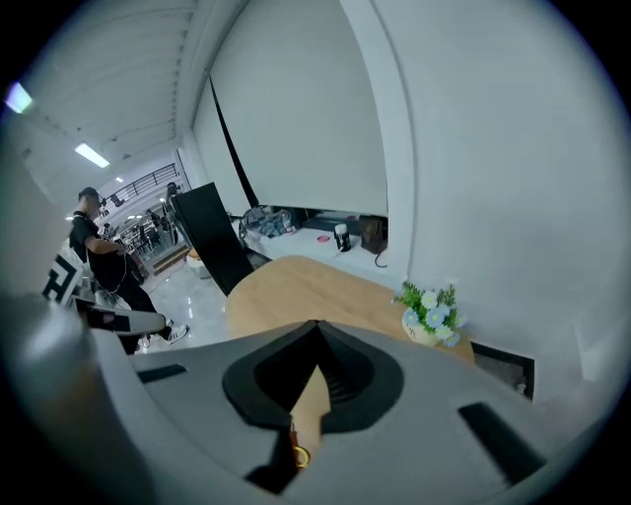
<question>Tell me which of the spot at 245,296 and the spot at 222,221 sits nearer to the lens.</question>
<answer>The spot at 245,296.</answer>
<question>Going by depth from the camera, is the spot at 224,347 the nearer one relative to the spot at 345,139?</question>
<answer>Yes.</answer>
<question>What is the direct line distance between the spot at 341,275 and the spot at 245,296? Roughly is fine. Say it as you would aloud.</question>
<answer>Forty-seven centimetres.</answer>
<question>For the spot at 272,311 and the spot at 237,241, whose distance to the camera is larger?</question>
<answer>The spot at 237,241.</answer>
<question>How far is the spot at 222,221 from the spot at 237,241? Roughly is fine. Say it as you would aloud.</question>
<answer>Twenty-four centimetres.</answer>
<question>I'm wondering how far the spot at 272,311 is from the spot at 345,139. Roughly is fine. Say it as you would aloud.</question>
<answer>Eighty-two centimetres.</answer>
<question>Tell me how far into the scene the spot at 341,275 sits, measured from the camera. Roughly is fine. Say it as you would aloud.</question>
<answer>Sixty-four centimetres.</answer>
